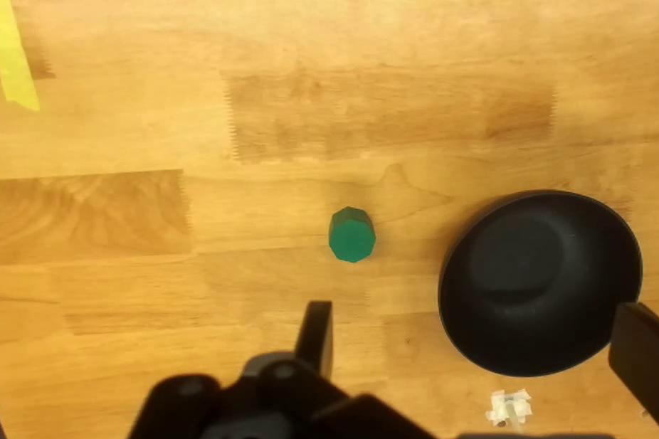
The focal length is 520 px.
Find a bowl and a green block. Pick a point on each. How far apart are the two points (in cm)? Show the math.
Bowl: at (541, 292), depth: about 50.2 cm
Green block: at (351, 237), depth: about 43.2 cm
Difference across the image: about 18.7 cm
Depth difference = 50.2 - 43.2 = 7.0 cm
Distance = sqrt(difference across the image^2 + depth difference^2) = sqrt(18.7^2 + 7.0^2) = 20.0 cm
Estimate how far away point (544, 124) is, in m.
0.445
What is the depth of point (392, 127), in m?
0.439
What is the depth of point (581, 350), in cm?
46.1
